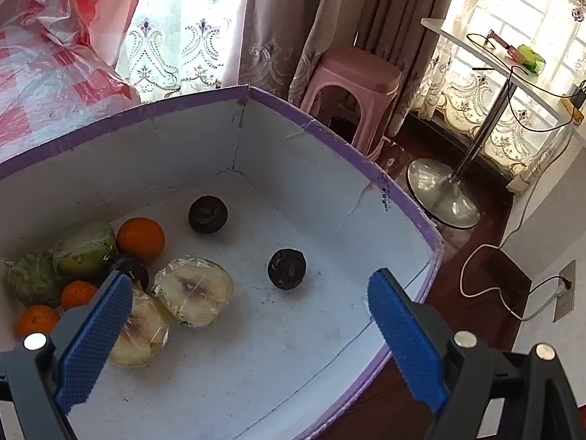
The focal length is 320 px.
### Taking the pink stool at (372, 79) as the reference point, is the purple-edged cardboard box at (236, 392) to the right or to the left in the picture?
left

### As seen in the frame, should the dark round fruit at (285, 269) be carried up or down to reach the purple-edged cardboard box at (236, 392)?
down

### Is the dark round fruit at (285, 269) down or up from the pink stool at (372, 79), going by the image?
down

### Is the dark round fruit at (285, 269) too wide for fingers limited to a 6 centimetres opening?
no

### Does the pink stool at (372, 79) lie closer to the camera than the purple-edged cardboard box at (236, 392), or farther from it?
farther

